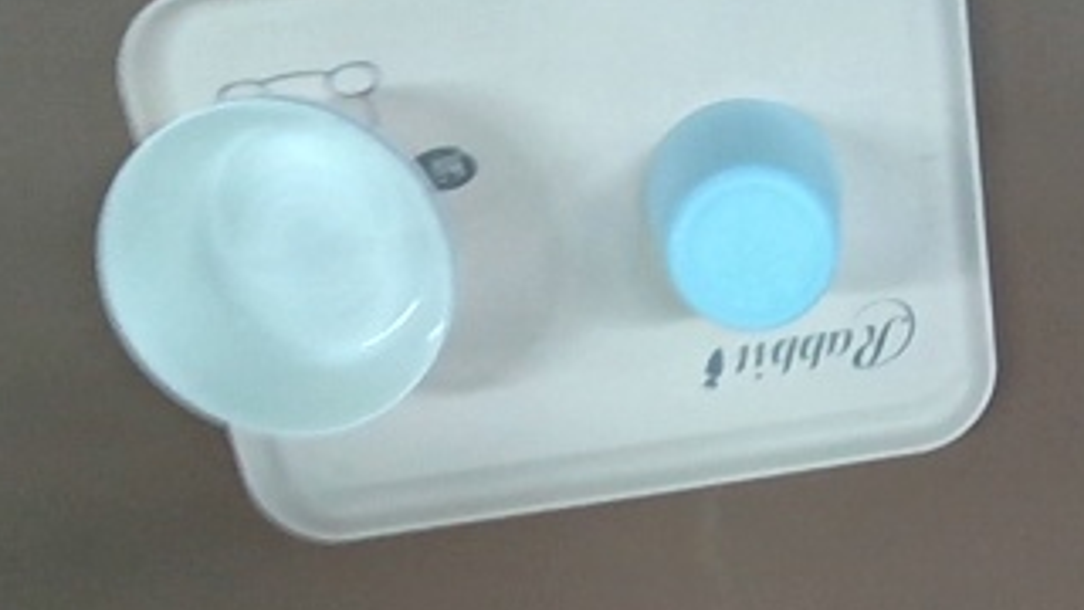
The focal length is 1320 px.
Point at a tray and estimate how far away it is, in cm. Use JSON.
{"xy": [892, 110], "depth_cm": 49.5}
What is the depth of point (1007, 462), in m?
0.553
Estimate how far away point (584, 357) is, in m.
0.527
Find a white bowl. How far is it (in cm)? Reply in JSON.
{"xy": [279, 266], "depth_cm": 49.1}
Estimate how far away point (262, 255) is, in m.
0.489
